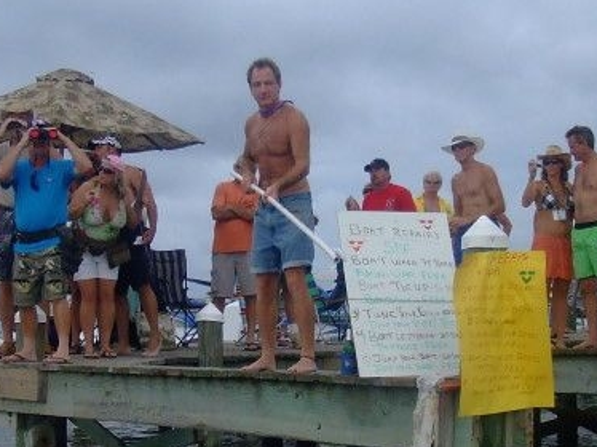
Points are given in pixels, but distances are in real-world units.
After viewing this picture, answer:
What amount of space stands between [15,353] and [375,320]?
411 cm

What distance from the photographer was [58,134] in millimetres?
8753

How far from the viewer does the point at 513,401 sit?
5810mm

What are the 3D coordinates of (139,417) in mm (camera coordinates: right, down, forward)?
(-1038, 1268, 8031)

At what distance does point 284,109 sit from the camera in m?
7.68

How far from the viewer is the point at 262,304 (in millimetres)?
7695

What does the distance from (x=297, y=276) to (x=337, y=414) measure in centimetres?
115

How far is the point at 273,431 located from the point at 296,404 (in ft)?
0.99

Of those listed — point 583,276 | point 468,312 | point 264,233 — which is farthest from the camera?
point 583,276

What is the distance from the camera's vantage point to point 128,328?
10728 mm

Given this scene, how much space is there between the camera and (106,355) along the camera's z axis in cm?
979

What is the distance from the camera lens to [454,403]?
18.9 ft

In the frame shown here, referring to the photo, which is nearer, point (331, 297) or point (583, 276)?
point (583, 276)

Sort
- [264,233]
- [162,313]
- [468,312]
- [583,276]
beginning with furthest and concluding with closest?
[162,313] → [583,276] → [264,233] → [468,312]

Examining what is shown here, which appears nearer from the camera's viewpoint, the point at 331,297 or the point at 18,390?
the point at 18,390

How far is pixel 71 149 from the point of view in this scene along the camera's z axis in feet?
28.5

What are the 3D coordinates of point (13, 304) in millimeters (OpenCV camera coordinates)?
(-2222, 629, 9551)

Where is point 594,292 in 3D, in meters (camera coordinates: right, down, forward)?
(2.31, 0.54, 9.81)

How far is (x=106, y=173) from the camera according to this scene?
927 centimetres

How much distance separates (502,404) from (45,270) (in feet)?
13.0

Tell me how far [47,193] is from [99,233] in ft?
1.90

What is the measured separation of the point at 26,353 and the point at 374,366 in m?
3.93

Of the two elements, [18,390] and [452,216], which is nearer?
[18,390]
